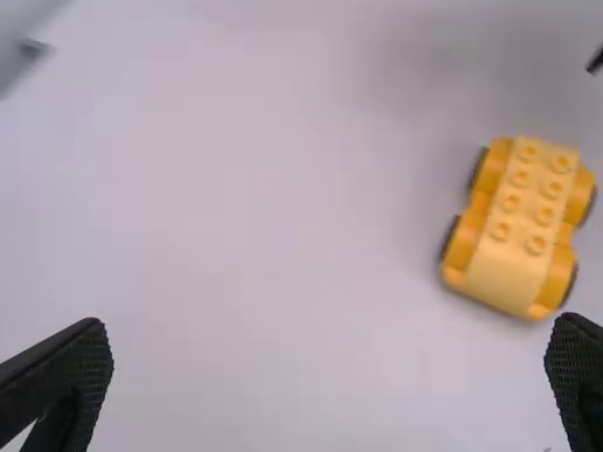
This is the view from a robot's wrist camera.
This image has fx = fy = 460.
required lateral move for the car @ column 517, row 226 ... Right
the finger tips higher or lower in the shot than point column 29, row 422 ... Higher
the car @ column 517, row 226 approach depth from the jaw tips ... 11.0 cm
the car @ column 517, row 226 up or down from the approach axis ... Down
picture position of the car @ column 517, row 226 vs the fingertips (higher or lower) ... Higher
